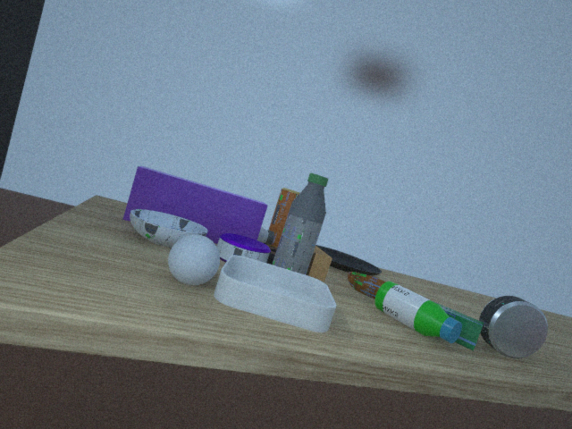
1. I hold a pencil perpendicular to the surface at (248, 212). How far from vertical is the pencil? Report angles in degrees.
90
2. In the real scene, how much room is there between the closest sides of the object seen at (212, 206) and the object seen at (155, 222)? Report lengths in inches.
1.1
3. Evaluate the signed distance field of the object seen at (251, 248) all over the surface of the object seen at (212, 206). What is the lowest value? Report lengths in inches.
1.6
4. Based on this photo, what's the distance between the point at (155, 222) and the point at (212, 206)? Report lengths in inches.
4.0
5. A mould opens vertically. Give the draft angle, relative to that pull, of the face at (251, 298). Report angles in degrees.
0
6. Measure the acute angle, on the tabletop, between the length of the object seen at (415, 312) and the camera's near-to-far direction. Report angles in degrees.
39
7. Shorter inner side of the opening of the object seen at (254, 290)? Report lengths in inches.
4.5
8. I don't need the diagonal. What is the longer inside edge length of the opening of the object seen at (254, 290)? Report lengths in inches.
5.1
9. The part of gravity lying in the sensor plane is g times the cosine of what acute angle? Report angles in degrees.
4
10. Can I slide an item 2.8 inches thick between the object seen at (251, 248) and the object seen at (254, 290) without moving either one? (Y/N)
N
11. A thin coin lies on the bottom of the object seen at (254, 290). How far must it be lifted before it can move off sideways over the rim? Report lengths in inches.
1.0
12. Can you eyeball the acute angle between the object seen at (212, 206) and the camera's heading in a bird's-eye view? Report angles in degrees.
76
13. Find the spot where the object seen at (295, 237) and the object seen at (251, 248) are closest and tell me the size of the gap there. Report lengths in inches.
0.4
